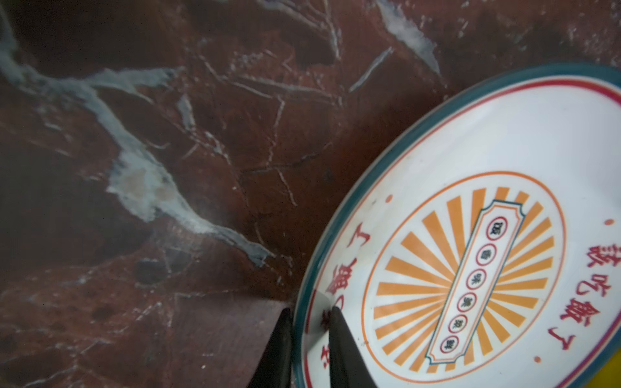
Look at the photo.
Q: 150 mm: is the surface at (x=326, y=113) farther than that from the camera?
A: No
Q: 140 mm: is the surface at (x=65, y=88) farther than that from the camera?
A: No
Q: 40 mm: is the surface at (x=522, y=50) farther than that from the camera?
A: Yes
Q: 42 mm: is the surface at (x=244, y=64) farther than that from the camera?
A: Yes
Q: 47 mm: is the surface at (x=371, y=132) farther than that from the camera?
A: Yes
Q: Depth of the surface at (x=490, y=212) from the viewer, in millimeters?
A: 105
